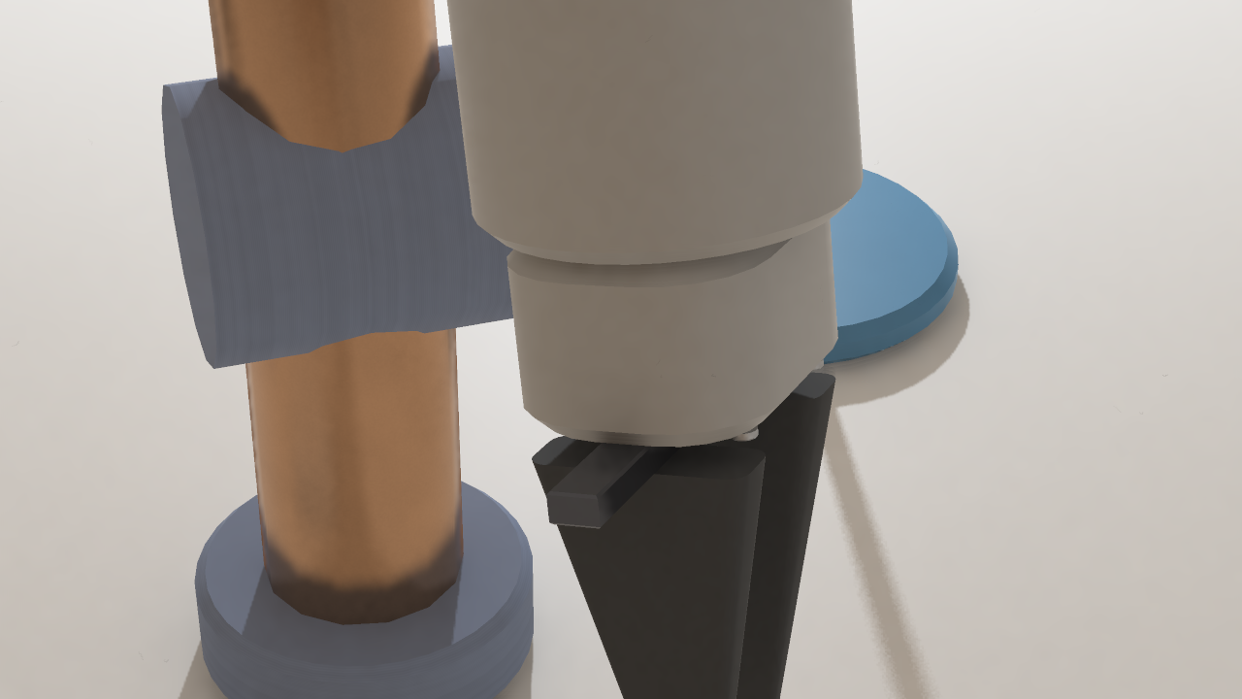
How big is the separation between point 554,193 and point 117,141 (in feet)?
2.682

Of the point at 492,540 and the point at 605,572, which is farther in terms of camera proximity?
the point at 492,540

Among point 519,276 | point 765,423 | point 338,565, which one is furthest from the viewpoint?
point 338,565

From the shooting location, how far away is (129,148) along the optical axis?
1195mm

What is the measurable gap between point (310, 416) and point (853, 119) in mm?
416

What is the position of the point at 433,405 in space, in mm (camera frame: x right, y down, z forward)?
(-61, 18, 835)

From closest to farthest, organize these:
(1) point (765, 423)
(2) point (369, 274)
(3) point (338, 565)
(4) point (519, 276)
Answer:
(4) point (519, 276), (1) point (765, 423), (2) point (369, 274), (3) point (338, 565)

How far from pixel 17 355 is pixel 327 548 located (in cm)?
26.4

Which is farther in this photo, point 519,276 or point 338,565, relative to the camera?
point 338,565

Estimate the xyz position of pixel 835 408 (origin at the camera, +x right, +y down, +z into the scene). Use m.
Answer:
(0.087, 0.024, 1.032)

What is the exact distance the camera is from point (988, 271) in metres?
1.116

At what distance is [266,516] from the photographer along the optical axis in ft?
2.832

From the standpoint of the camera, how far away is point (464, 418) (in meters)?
1.024

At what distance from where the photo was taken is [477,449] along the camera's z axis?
1007 mm

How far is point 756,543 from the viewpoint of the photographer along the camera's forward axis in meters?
0.480

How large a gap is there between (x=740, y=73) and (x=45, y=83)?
35.15 inches

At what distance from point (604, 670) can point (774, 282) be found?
0.488 meters

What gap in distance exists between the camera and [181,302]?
1.090 meters

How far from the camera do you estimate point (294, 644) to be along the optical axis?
0.861 metres

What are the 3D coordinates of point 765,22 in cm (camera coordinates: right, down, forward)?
(2.3, -5.2, 40.9)

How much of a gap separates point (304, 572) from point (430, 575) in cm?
4.3

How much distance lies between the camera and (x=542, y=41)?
1.342 feet
